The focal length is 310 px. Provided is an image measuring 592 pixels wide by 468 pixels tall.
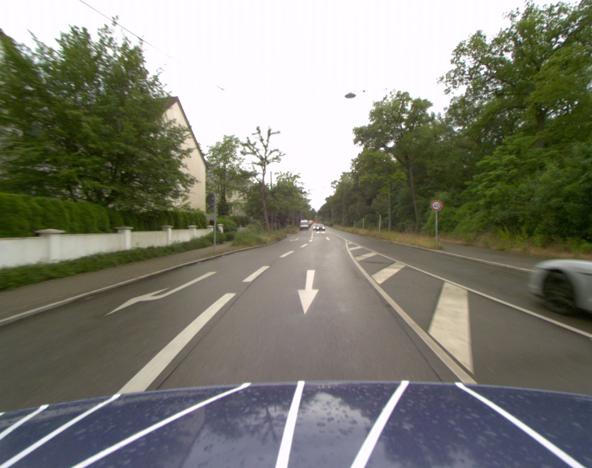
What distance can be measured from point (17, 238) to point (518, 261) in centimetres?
1792

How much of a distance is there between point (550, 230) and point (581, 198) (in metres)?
2.58

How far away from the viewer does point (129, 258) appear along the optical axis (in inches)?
494

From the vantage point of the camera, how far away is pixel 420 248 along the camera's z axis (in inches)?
729

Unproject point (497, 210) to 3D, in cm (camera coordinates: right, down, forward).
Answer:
(1275, -152, 1915)

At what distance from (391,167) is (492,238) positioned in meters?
22.3

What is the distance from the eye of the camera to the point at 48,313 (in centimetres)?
609

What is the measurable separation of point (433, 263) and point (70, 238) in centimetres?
1329

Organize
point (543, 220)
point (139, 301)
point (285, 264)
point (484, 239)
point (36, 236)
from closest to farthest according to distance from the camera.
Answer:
1. point (139, 301)
2. point (36, 236)
3. point (285, 264)
4. point (543, 220)
5. point (484, 239)

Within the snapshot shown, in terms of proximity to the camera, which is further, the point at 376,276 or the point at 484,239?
the point at 484,239

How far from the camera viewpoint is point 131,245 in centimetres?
1389

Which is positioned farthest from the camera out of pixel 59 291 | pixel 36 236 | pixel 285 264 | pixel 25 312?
pixel 285 264

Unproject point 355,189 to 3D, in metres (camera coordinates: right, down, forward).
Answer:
(14.94, -11.18, 76.96)

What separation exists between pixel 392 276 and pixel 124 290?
7608 mm

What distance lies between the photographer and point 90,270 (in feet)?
33.6

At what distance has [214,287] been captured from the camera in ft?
27.7

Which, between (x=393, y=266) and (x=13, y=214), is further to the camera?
(x=393, y=266)

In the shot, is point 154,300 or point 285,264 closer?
point 154,300

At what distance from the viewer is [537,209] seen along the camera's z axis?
55.8ft

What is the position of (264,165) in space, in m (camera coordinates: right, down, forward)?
(-3.27, -7.30, 32.53)

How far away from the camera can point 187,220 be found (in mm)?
21389

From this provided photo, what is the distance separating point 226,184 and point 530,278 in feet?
123

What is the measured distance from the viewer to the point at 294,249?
62.2 feet
